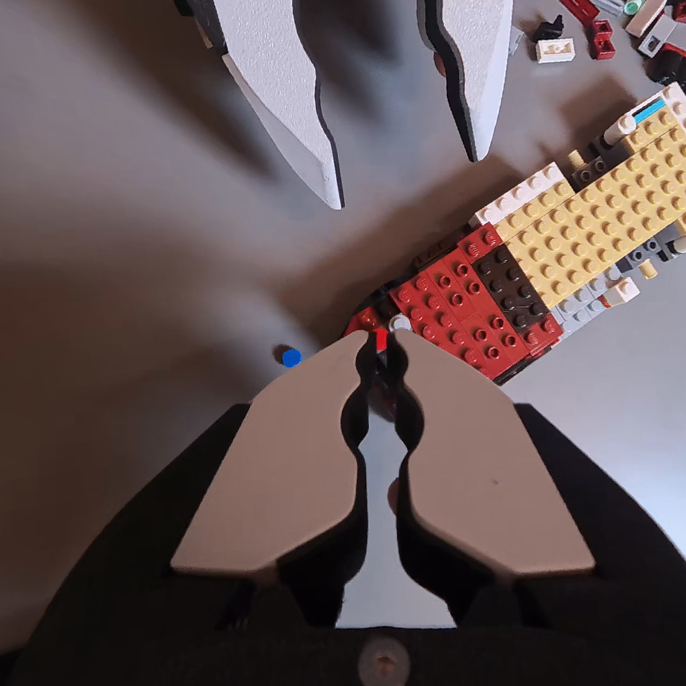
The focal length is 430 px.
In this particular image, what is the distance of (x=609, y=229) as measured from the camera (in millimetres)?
167

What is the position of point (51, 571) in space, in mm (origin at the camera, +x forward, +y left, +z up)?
(175, 111, -89)

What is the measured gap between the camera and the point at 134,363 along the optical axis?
0.599 ft

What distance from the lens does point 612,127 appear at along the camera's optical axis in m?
0.18

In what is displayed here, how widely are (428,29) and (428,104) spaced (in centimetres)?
5.5

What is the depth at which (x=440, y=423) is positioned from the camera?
8.8 cm

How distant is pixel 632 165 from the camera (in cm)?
16.9

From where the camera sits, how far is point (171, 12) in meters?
0.20

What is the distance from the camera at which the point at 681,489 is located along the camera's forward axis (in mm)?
179

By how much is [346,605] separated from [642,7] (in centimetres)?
29.6

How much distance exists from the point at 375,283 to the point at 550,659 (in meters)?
0.15

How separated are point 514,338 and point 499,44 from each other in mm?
95

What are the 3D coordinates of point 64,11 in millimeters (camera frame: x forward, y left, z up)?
(194, 111, 134)

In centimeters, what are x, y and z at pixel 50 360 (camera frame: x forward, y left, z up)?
(18.2, 11.3, -0.8)

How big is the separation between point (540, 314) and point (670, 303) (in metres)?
0.08

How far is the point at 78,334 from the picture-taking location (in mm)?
183

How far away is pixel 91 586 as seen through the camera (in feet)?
0.21
